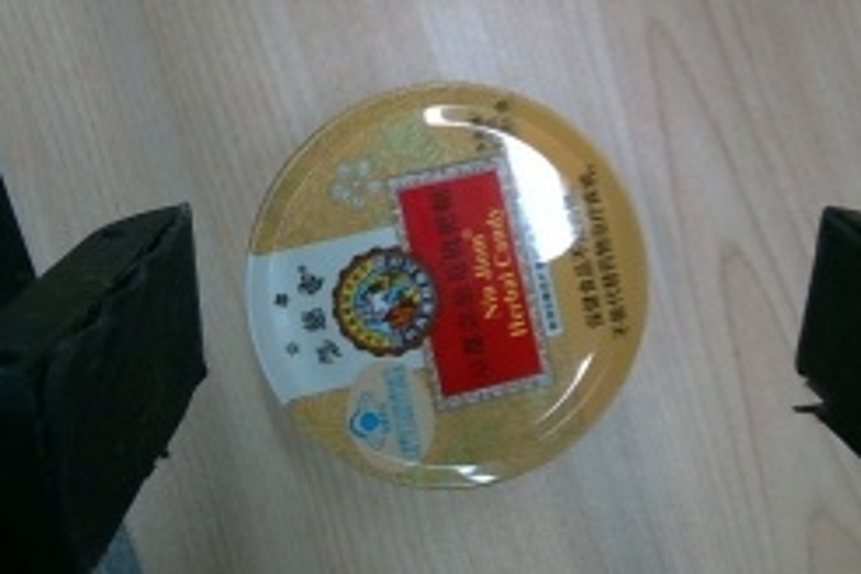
Query: Does the round gold candy tin stretch wider than 20 cm?
A. Yes
B. No
Result: B
Query: How far is the round gold candy tin from me, looking through this camera?
A. 27.7 cm
B. 6.3 cm
C. 13.2 cm
D. 3.0 cm
Result: C
